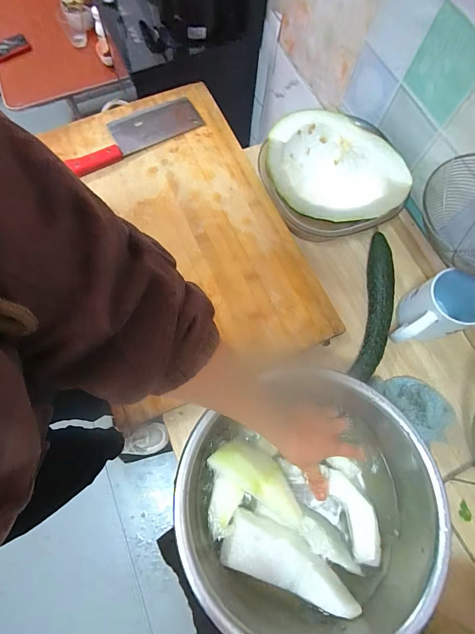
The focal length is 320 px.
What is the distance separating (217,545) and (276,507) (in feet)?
0.268

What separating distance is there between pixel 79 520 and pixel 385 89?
1357 millimetres

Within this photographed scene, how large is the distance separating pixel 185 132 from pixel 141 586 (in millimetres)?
1269

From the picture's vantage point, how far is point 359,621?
0.350 metres

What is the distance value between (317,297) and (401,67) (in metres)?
0.346

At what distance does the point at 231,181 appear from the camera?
1.849ft

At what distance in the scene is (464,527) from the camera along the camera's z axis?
44.5 cm

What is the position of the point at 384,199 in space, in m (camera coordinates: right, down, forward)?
(0.217, -0.175, 0.496)

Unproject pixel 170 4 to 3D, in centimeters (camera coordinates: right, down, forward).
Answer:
(-16.0, -73.6, 75.1)

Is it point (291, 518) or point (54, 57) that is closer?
point (291, 518)

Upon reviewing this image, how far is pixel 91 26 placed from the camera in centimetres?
99.7

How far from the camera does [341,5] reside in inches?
21.53

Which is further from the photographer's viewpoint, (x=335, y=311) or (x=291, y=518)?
(x=335, y=311)

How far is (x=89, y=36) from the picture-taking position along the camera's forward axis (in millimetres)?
1015

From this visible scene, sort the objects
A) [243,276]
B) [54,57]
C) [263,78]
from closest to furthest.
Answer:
1. [243,276]
2. [263,78]
3. [54,57]

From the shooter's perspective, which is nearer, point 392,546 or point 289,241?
point 392,546

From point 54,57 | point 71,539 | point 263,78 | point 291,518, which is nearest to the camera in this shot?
point 291,518

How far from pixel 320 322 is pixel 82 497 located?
3.390ft

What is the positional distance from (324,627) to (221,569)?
0.120 metres

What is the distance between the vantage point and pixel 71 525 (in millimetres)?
1010

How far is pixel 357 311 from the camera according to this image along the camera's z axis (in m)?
0.523

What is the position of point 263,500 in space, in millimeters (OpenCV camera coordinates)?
(32, 229, 403)

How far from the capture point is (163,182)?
55.7 centimetres
